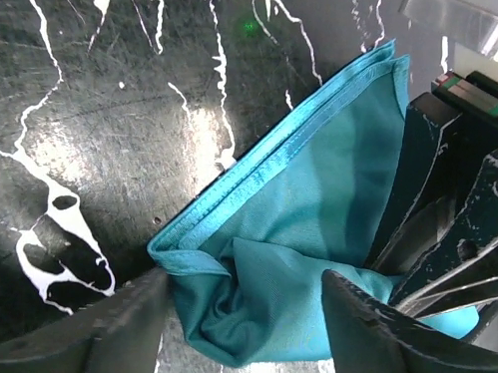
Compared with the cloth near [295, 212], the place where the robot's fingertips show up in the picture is lower.
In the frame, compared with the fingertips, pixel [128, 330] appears lower.
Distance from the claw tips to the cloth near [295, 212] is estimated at 55 millimeters.
